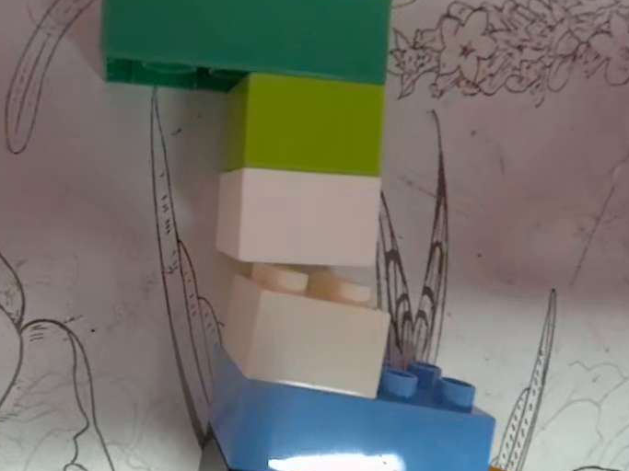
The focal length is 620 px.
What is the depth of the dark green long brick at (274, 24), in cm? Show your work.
Actual size ≈ 6.3 cm
Edges: (102, 9), (389, 34)
Apparent size = √((389 - 102)² + (34 - 9)²) = 288 px
Depth = focal length · actual size / apparent size = 620 · 6.3 / 288 = 13.6 cm
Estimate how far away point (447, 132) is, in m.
0.18
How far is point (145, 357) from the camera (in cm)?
16.5
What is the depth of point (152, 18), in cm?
13.0
